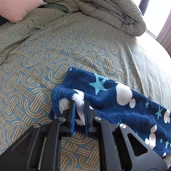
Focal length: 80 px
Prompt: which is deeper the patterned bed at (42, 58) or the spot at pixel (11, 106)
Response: the patterned bed at (42, 58)

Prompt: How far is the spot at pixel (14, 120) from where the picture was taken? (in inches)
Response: 5.5 in

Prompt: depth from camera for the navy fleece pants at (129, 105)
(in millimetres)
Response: 212 mm

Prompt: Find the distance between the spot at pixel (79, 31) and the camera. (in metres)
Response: 0.368 m

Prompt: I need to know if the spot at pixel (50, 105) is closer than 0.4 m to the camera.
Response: yes

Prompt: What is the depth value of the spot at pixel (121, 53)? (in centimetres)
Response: 35.0 cm

